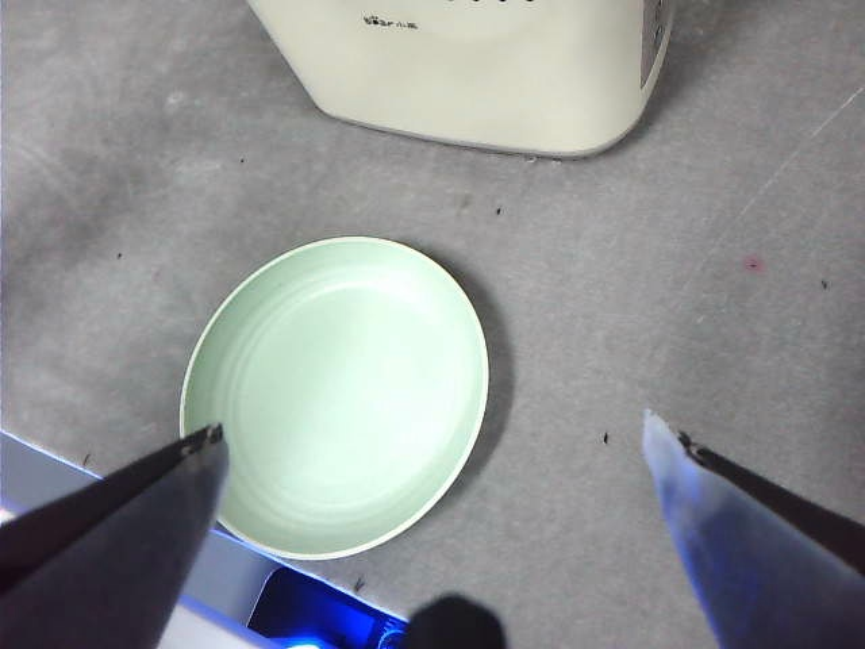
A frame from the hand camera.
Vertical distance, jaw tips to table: 0.23 m
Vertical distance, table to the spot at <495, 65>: 0.10 m
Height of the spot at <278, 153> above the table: 0.00 m
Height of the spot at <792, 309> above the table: 0.00 m
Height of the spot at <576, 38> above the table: 0.11 m
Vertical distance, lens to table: 0.36 m
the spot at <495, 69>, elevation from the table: 0.09 m
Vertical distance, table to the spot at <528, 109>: 0.06 m
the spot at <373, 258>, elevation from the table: 0.02 m
